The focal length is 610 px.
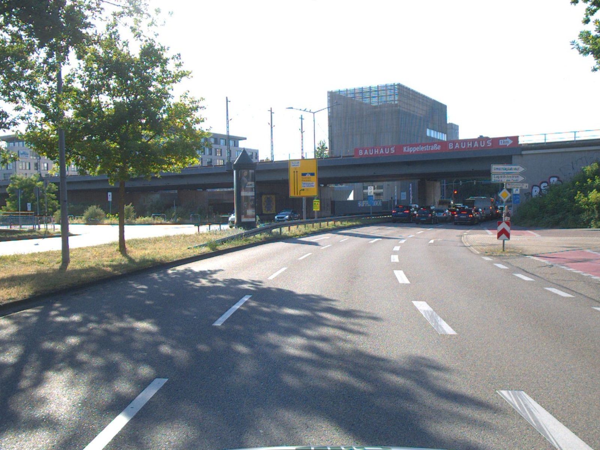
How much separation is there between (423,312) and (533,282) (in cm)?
594

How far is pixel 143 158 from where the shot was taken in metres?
19.9

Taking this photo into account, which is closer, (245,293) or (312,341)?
(312,341)

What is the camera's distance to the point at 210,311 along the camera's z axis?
9.93m

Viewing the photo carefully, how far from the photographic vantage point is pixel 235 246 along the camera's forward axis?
25548mm

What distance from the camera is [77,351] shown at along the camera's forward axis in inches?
273

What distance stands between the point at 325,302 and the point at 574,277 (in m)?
8.48

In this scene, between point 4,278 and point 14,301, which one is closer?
point 14,301

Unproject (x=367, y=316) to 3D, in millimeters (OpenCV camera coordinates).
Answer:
(1074, 1394, 9640)

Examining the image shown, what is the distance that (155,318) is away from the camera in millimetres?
9083

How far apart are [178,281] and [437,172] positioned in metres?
53.0

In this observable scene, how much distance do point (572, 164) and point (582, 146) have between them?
5.58 ft

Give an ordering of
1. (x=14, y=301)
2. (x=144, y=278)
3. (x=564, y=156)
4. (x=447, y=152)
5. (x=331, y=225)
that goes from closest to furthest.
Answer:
(x=14, y=301)
(x=144, y=278)
(x=331, y=225)
(x=564, y=156)
(x=447, y=152)

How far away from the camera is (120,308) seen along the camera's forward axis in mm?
10038

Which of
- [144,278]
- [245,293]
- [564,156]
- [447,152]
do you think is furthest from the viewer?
[447,152]

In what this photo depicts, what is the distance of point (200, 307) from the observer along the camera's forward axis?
1028cm

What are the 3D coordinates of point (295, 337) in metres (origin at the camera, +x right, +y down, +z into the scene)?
(-0.06, 1.42, 8.03)

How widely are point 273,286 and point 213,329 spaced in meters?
5.08

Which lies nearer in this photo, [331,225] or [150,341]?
[150,341]

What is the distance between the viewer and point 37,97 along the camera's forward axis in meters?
13.9

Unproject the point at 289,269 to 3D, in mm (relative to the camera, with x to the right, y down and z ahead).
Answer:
(-304, 1214, 17351)

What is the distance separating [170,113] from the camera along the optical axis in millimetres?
21313

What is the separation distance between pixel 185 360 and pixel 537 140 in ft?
181
